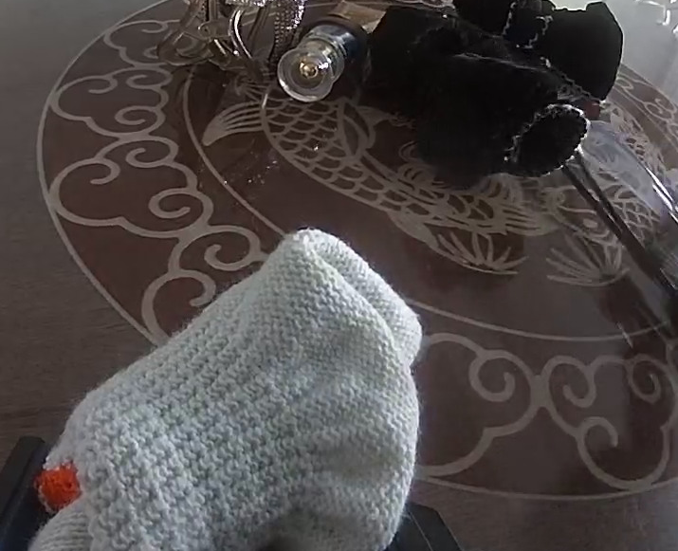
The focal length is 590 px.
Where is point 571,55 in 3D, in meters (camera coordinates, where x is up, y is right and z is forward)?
(0.124, 0.140, 0.304)

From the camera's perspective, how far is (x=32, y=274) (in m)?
0.158

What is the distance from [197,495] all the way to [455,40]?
8.41 inches

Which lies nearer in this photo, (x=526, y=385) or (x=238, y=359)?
(x=238, y=359)

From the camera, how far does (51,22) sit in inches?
10.61

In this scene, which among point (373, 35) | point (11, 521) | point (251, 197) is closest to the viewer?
point (11, 521)

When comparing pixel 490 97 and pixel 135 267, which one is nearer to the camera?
pixel 135 267

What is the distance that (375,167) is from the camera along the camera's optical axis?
0.724 ft

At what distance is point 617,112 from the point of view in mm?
311

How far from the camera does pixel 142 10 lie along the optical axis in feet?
0.948

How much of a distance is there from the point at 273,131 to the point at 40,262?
105mm

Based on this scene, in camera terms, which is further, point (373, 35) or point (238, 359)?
point (373, 35)

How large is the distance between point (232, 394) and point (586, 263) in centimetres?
16.5

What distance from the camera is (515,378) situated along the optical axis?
16.8 centimetres

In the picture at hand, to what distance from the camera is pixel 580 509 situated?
14.4cm

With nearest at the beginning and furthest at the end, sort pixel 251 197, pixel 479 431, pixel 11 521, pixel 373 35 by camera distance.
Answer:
pixel 11 521 → pixel 479 431 → pixel 251 197 → pixel 373 35

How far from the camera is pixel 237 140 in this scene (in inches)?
8.55

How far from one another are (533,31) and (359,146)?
0.160m

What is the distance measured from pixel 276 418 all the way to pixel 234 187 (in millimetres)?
122

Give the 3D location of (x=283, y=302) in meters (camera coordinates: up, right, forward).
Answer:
(-0.004, -0.009, 0.099)

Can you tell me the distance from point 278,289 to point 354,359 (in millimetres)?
18

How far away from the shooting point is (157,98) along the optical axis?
0.753 feet

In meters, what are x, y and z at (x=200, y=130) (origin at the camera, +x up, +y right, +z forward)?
(0.057, -0.052, 0.218)
